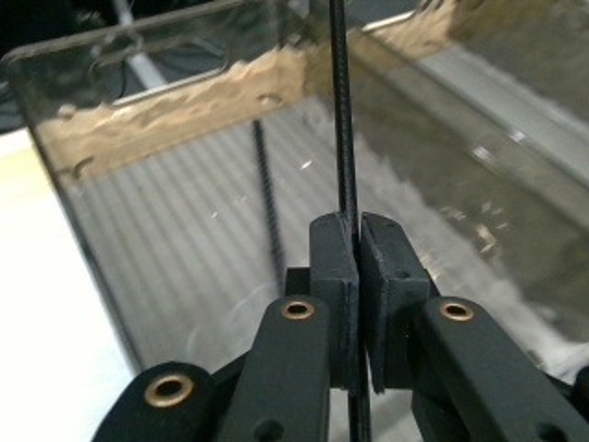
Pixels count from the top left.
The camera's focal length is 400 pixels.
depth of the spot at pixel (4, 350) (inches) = 7.6
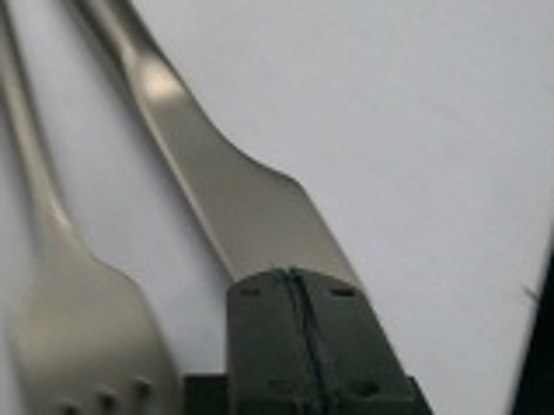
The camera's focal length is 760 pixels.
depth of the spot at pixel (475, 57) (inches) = 6.5
